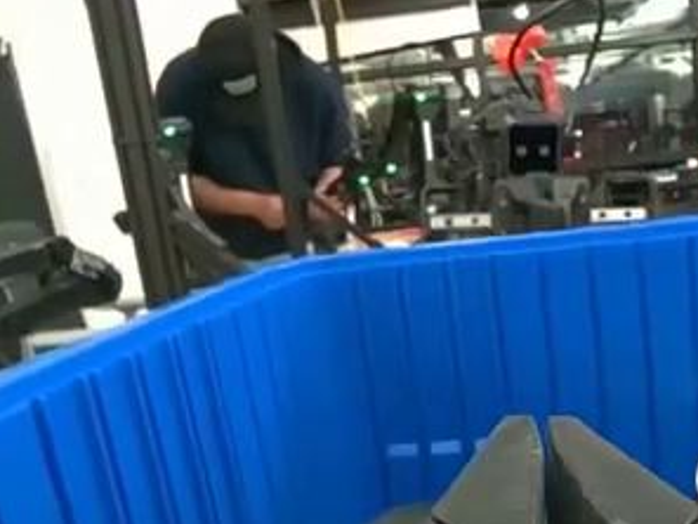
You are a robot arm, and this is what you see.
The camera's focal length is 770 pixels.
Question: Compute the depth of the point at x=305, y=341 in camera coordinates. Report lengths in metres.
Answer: Roughly 0.50 metres.

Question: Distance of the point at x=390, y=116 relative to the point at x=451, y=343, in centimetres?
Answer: Roughly 159 centimetres.

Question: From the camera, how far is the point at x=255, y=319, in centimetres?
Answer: Roughly 46 centimetres.

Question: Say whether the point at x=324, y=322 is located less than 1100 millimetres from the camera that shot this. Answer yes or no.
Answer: Yes.

